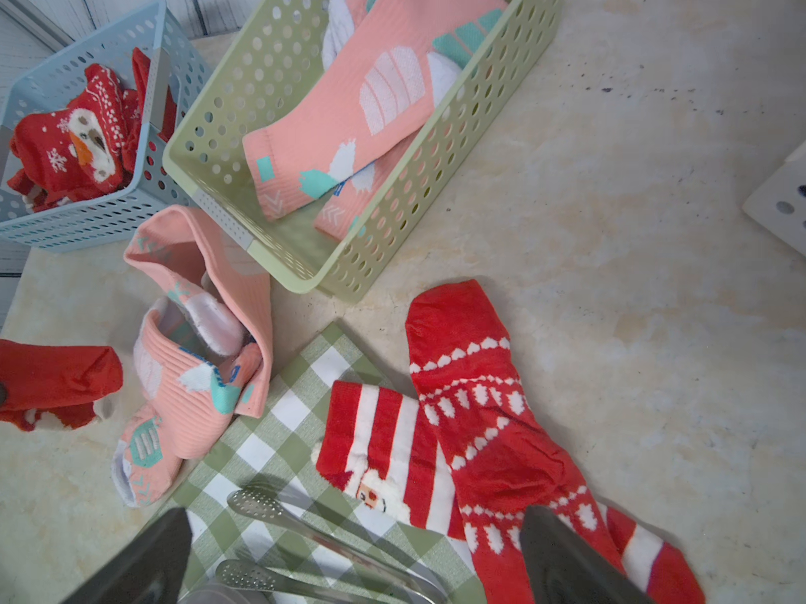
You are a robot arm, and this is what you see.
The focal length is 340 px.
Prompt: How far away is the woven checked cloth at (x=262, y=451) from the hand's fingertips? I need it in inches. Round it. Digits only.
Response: 8

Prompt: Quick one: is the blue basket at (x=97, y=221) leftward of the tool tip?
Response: Yes

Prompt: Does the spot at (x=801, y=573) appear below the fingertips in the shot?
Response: Yes

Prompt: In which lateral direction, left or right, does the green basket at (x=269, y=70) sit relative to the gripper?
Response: left

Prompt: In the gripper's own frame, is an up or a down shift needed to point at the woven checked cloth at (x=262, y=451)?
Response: down

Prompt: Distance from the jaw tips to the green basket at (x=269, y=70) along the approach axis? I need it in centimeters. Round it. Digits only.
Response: 31

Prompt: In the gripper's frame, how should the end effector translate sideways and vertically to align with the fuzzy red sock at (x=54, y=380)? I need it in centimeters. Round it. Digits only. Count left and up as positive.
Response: [27, -9]

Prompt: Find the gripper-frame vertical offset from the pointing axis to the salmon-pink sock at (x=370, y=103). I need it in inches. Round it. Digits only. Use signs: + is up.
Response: 4

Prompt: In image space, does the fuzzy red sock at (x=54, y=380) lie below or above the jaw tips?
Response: Above

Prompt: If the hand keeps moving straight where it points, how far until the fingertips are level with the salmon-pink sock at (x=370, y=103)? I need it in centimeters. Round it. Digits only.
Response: 25

